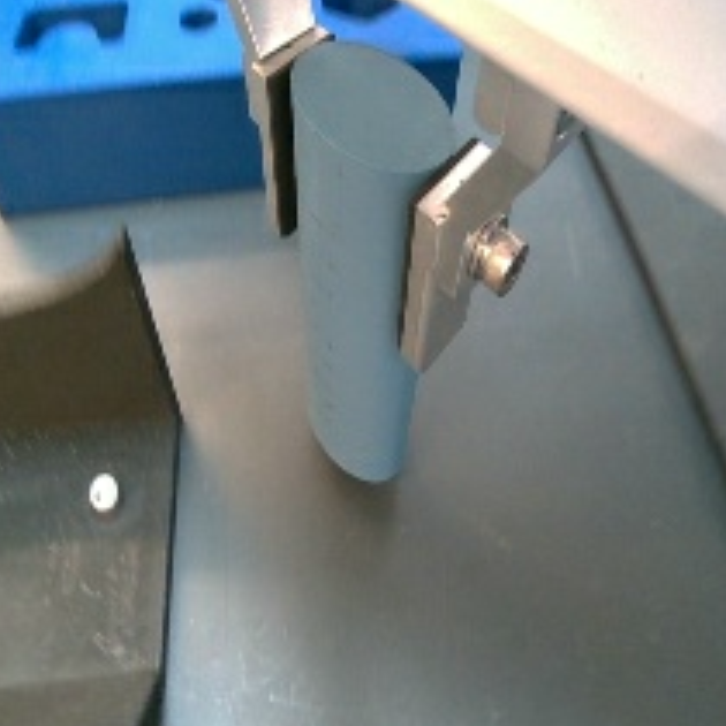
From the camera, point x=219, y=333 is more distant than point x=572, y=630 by 5.0 cm.
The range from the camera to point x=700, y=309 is 23.0 cm.
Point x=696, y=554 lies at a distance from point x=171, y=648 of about 18.4 cm.
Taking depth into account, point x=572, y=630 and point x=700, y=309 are 11.9 cm apart.
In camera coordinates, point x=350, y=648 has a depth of 17.5 cm.
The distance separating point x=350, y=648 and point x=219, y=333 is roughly 11.4 cm.
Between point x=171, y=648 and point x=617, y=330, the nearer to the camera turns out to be point x=171, y=648.
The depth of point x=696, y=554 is 19.6 cm.
